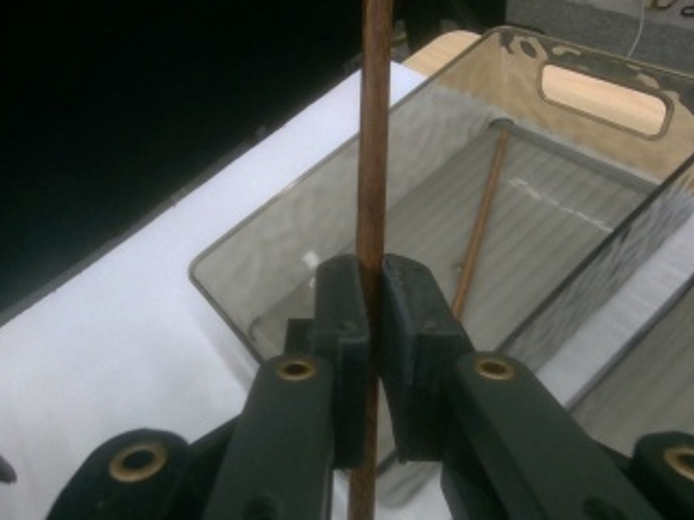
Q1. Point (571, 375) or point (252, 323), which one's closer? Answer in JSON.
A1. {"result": "point (571, 375)"}

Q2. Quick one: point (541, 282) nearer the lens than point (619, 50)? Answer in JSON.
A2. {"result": true}

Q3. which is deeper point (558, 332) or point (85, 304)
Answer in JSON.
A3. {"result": "point (85, 304)"}

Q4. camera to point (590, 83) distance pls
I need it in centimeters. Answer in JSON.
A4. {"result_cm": 30}

